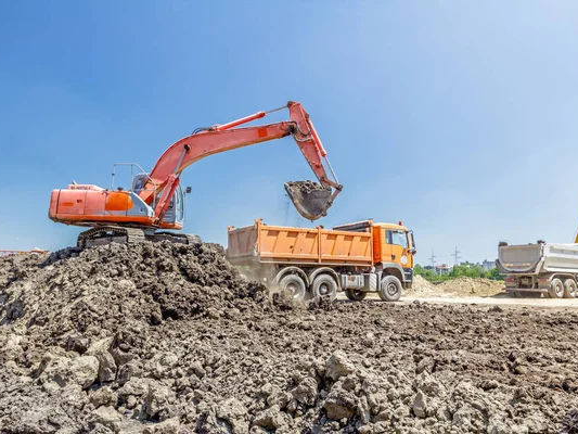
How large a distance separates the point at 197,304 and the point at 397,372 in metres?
4.20

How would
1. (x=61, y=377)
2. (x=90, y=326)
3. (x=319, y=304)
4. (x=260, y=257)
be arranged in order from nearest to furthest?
(x=61, y=377) < (x=90, y=326) < (x=319, y=304) < (x=260, y=257)

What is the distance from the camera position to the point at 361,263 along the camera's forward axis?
1437 cm

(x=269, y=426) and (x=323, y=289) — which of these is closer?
(x=269, y=426)

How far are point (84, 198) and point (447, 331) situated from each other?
833 centimetres

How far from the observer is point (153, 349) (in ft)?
18.6

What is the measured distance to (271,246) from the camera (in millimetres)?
12561

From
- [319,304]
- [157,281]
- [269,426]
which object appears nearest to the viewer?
[269,426]

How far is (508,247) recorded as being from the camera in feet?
67.3

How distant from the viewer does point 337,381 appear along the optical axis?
3995mm

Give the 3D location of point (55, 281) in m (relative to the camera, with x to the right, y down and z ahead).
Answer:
(-4.24, 1.17, 8.04)

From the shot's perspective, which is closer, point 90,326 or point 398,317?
point 90,326

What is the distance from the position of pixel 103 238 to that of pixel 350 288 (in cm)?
738

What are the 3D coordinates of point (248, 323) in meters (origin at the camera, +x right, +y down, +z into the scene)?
(-0.63, 1.67, 7.03)

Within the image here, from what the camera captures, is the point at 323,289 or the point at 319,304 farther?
the point at 323,289

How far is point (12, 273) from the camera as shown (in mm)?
9995

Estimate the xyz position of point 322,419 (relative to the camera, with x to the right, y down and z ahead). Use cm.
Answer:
(28, 170, 378)

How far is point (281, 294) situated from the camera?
9047mm

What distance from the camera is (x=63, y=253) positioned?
10394 mm

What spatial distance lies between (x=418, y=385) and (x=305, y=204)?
8337mm

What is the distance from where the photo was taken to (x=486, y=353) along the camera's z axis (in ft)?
17.5

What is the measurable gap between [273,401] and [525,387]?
218 centimetres

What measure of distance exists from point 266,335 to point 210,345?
0.94 m
